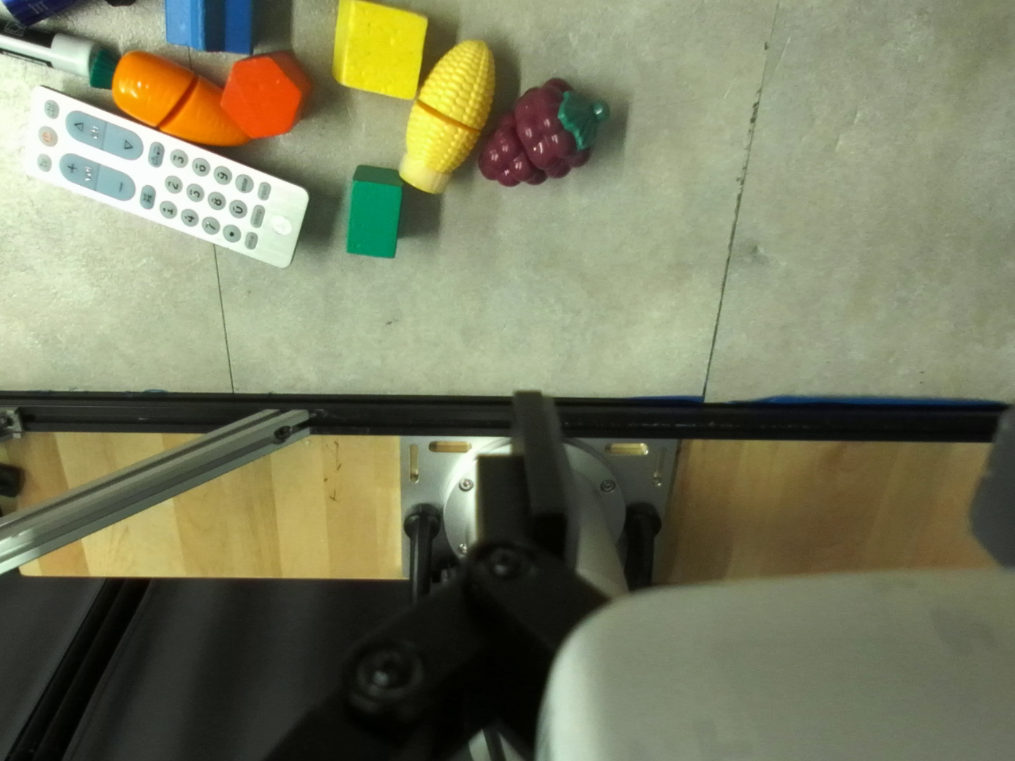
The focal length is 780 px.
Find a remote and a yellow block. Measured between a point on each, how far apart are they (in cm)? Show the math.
Remote: pixel (106, 157), depth ~ 41.7 cm
Yellow block: pixel (380, 34), depth ~ 38.2 cm
Offset across the image ~ 15.7 cm
Depth offset = 41.7 - 38.2 = 3.5 cm
Straight-line distance = sqrt(offset across the image**2 + depth offset**2) = sqrt(15.7**2 + 3.5**2) = 16.1 cm
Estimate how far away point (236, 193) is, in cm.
42.4
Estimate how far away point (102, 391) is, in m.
0.509
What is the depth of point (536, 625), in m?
0.096
